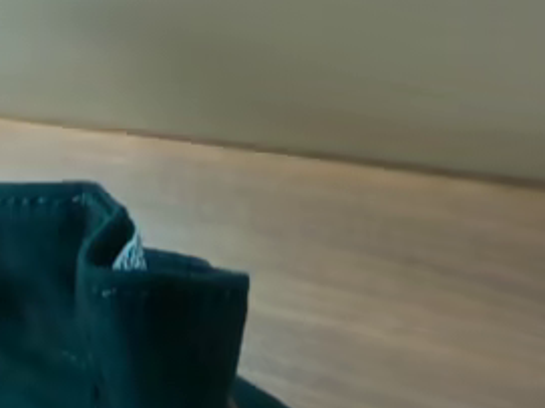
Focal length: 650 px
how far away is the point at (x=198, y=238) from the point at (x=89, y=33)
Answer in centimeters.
Estimated: 23.1 centimeters.

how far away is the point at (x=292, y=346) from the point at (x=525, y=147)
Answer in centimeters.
Estimated: 26.5 centimeters.

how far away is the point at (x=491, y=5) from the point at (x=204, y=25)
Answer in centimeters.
Estimated: 22.6 centimeters.

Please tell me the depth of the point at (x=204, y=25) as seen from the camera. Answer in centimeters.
It's 54.8 centimeters away.

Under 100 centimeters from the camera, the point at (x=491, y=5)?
Yes.

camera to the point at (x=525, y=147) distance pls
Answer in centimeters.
That's 59.0 centimeters.

